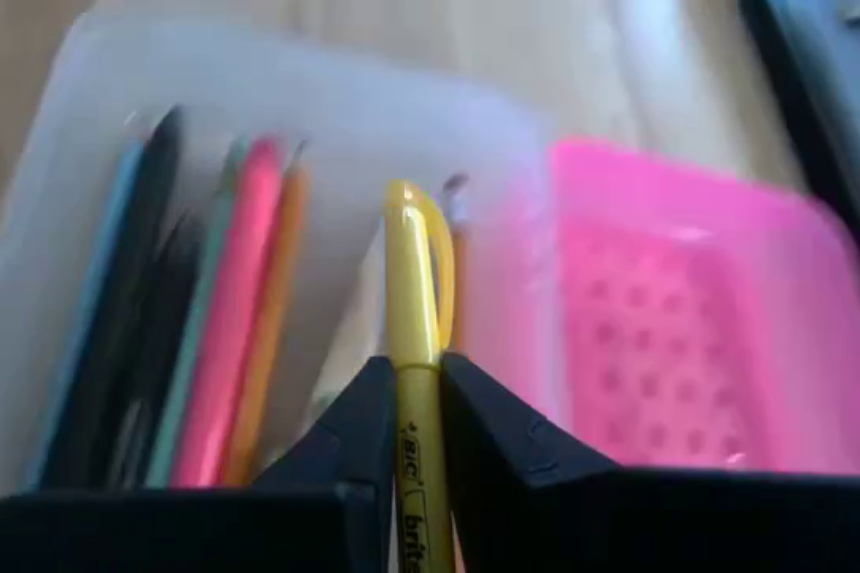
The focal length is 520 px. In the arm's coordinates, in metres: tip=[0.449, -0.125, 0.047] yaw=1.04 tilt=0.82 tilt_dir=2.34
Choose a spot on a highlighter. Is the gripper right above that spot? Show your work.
Highlighter: pixel (418, 366)
Spot straight below the gripper: (354, 414)
Gap right in the image: about -0.003 m
Gap up in the image: about -0.001 m
Image right, in the arm's axes = (cos(yaw), sin(yaw)) = (cos(1.04), sin(1.04)) = (0.506, 0.862)
Image up, in the arm's axes = (-sin(yaw), cos(yaw)) = (-0.862, 0.506)
Move = gap right * image right + gap up * image up = -0.003 * (0.506, 0.862) + (-0.001) * (-0.862, 0.506) = (-0.001, -0.003) m
Goal = tip + move = (0.449, -0.125) + (-0.001, -0.003) = (0.448, -0.128) m
Length of the move = sqrt((-0.001)^2 + (-0.003)^2) = 0.003 m
Lined up (within 0.02 m)? 0.003 < 0.02, so yes
